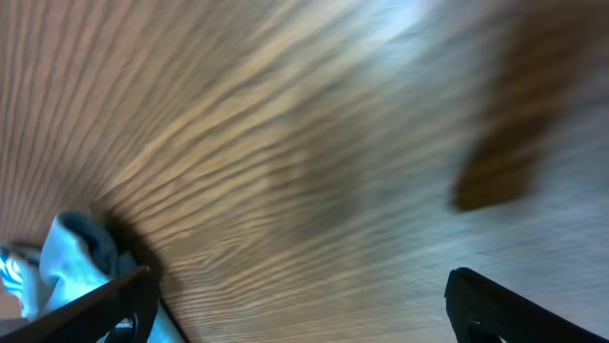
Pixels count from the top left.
Query: Compare point (601,252) with point (185,141): which one is closer to the camera? Tell me briefly.
Result: Going with point (601,252).
Query: Looking at this photo, would you say point (413,91) is nearer to the camera than point (336,273)? True or false?
Result: true
Query: How do point (47,25) and point (383,17) compare, which is closer to the camera? Tell me briefly.
Result: Closer: point (383,17)
Query: Work out how far point (36,21) is from the camera's viewpoint. Measure in millimeters. Answer in a sentence.
Result: It's about 162 mm away.
Query: Find the real distance, not the image one, between point (601,252) and point (383,17). Measure in millimeters. Answer in a sentence.
Result: It's about 101 mm.
